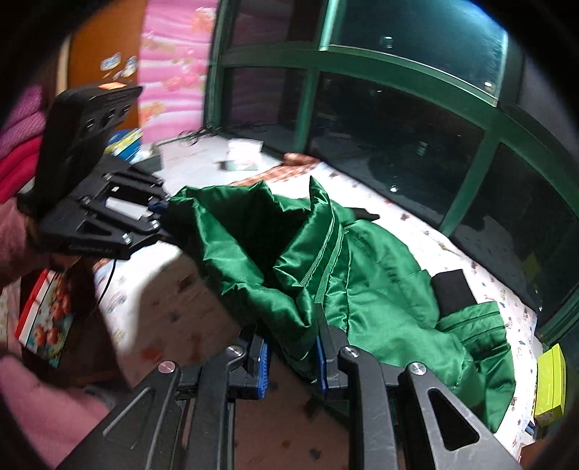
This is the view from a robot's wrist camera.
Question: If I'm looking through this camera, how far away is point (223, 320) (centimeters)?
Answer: 31.7

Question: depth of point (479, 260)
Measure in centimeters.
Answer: 53.5

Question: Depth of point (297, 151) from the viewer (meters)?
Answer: 0.844

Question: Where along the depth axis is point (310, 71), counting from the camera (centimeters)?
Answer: 61.1

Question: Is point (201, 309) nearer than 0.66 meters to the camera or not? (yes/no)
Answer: yes

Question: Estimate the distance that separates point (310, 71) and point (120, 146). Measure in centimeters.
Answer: 68.2

